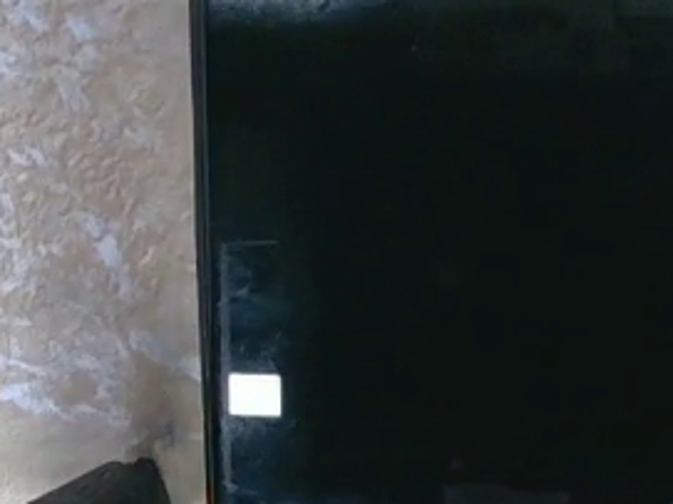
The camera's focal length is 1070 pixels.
[request] please estimate depth for the point at <147, 314>
Answer in a sentence.
[reply] The distance from the camera to the point at <147, 314> is 145 mm.
[request] please estimate depth for the point at <381, 331>
Answer in a sentence.
[reply] The distance from the camera to the point at <381, 331> is 134 mm.
[request] please estimate depth for the point at <512, 304>
Answer in a sentence.
[reply] The distance from the camera to the point at <512, 304> is 131 mm.
[request] please estimate depth for the point at <602, 80>
Answer in a sentence.
[reply] The distance from the camera to the point at <602, 80> is 120 mm.
